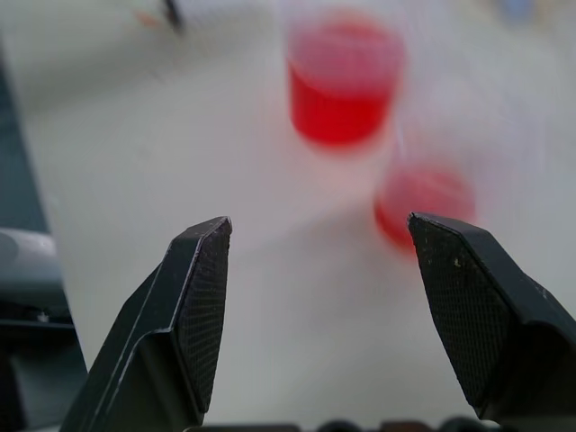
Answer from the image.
Query: Estimate depth: the point at column 424, row 261. Use cm. Format: JSON
Result: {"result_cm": 9.5}
Query: For this image, determine the depth of the point at column 290, row 133. Use cm. Format: JSON
Result: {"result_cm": 30.4}
Query: what is distance of the point at column 141, row 301 to the camera
Use cm. Format: JSON
Result: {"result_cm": 6.4}
Query: Is it more than 5 centimeters from the camera to the point at column 512, row 395? Format: JSON
Result: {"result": true}
Query: Measure how far the point at column 290, row 133 and the point at column 199, row 274 are from each other. Use cm. Format: JSON
Result: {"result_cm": 24.8}
Query: Looking at this photo, what's the depth of the point at column 154, row 310 in cm? Format: JSON
Result: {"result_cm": 6.2}
Query: What is the depth value of the point at column 199, row 274 in cm? Format: JSON
Result: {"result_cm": 7.1}
Query: If I drew a straight line from the point at column 141, row 301 to the point at column 424, row 261, how long would it be in cm? Format: JSON
Result: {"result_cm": 7.1}
